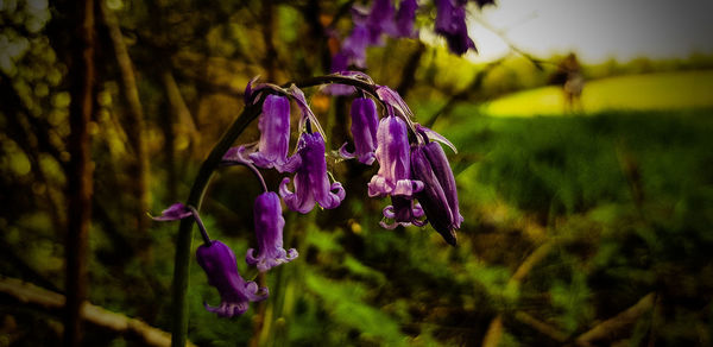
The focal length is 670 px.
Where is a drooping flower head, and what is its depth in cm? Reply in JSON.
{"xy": [436, 188], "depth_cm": 16.5}
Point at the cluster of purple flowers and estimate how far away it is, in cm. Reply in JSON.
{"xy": [314, 184], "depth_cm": 17.3}
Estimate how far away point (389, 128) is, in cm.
16.5
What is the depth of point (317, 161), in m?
0.171
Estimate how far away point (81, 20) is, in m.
0.185
